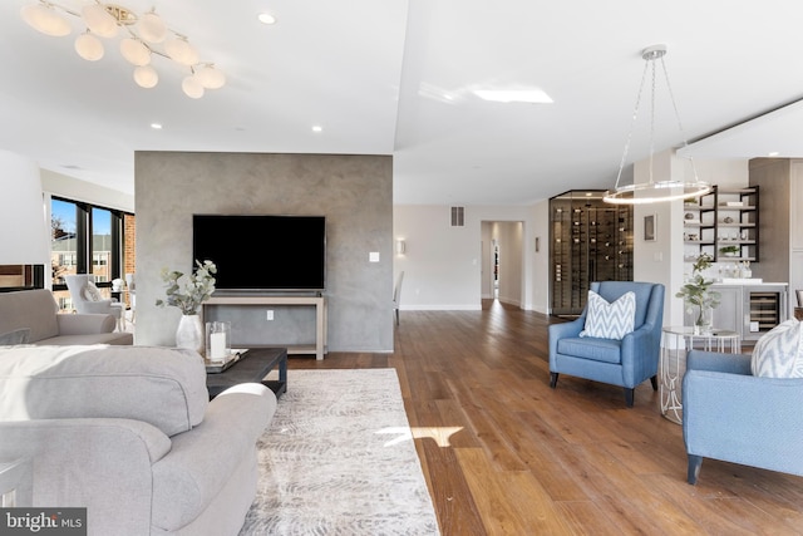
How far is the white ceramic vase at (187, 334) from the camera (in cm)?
275.0
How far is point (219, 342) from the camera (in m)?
2.834
